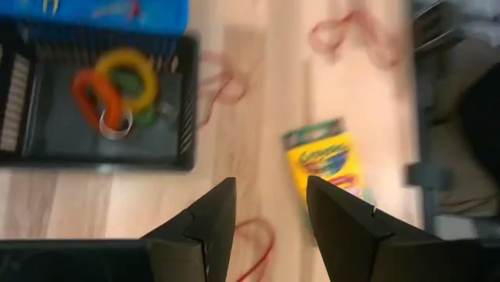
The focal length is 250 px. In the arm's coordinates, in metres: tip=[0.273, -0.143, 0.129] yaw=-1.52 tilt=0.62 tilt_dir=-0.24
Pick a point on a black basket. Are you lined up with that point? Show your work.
Black basket: at (49, 139)
Where the gripper would land if lowered vertically: (233, 197)
Gap right in the picture ≈ -0.160 m
Gap up in the picture ≈ 0.046 m
Picture right, in the arm's axes = (cos(yaw), sin(yaw)) = (cos(-1.52), sin(-1.52)) = (0.051, -0.999)
Picture up, in the arm's axes = (-sin(yaw), cos(yaw)) = (0.999, 0.051)
Move = gap right * picture right + gap up * picture up = -0.160 * (0.051, -0.999) + 0.046 * (0.999, 0.051) = (0.038, 0.162) m
Goal = tip + move = (0.273, -0.143) + (0.038, 0.162) = (0.311, 0.019) m
Length of the move = sqrt(0.038^2 + 0.162^2) = 0.166 m
Lined up (within 0.02 m)? 0.166 >= 0.02, so no
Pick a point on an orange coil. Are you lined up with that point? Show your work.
Orange coil: at (87, 77)
Where the gripper would land if lowered vertically: (233, 197)
Gap right in the picture ≈ -0.125 m
Gap up in the picture ≈ 0.091 m
Picture right, in the arm's axes = (cos(yaw), sin(yaw)) = (cos(-1.52), sin(-1.52)) = (0.051, -0.999)
Picture up, in the arm's axes = (-sin(yaw), cos(yaw)) = (0.999, 0.051)
Move = gap right * picture right + gap up * picture up = -0.125 * (0.051, -0.999) + 0.091 * (0.999, 0.051) = (0.085, 0.130) m
Goal = tip + move = (0.273, -0.143) + (0.085, 0.130) = (0.358, -0.013) m
Length of the move = sqrt(0.085^2 + 0.130^2) = 0.155 m
Lined up (within 0.02 m)? 0.155 >= 0.02, so no
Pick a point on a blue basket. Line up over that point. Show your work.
Blue basket: at (164, 16)
Where the gripper would land if lowered vertically: (233, 197)
Gap right in the picture ≈ -0.075 m
Gap up in the picture ≈ 0.176 m
Picture right, in the arm's axes = (cos(yaw), sin(yaw)) = (cos(-1.52), sin(-1.52)) = (0.051, -0.999)
Picture up, in the arm's axes = (-sin(yaw), cos(yaw)) = (0.999, 0.051)
Move = gap right * picture right + gap up * picture up = -0.075 * (0.051, -0.999) + 0.176 * (0.999, 0.051) = (0.172, 0.084) m
Goal = tip + move = (0.273, -0.143) + (0.172, 0.084) = (0.445, -0.059) m
Length of the move = sqrt(0.172^2 + 0.084^2) = 0.191 m
Already lined up (within 0.02 m)? 0.191 >= 0.02, so no
